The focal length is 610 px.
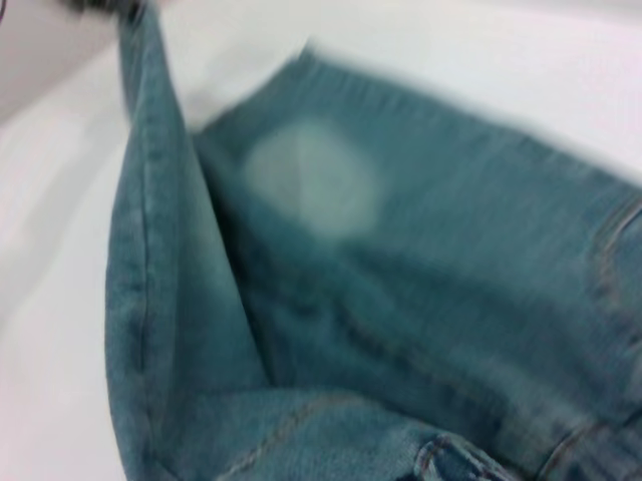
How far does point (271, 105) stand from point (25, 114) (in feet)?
1.418

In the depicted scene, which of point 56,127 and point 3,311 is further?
point 56,127

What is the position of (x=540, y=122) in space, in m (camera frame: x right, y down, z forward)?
(0.143, -0.081, 0.414)

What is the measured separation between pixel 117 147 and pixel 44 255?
14.7cm

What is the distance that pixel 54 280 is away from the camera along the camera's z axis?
1.718 feet

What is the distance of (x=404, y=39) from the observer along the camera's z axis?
558 millimetres

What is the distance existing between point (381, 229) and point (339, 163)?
0.290 feet

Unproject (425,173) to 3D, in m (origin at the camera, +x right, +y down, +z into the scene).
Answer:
(0.068, -0.047, 0.422)

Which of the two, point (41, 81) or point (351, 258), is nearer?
point (351, 258)

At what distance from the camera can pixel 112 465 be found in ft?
1.187

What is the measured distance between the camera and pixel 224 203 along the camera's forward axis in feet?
1.556

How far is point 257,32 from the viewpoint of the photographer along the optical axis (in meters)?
0.697

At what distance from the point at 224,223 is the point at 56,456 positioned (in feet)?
0.623

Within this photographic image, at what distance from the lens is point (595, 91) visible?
1.352ft

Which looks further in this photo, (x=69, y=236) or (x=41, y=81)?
(x=41, y=81)

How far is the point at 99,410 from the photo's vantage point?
15.61 inches

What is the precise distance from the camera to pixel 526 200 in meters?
0.372

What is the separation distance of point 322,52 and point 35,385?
0.390 meters

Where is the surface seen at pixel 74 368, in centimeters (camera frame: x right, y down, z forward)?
(-18.0, 9.0, 43.5)

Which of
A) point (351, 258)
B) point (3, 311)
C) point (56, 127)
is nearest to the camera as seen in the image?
point (351, 258)

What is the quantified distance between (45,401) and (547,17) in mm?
475

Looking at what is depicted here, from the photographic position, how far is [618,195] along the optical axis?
34.9 cm

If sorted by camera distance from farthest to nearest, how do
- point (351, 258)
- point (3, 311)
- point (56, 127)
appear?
point (56, 127)
point (3, 311)
point (351, 258)
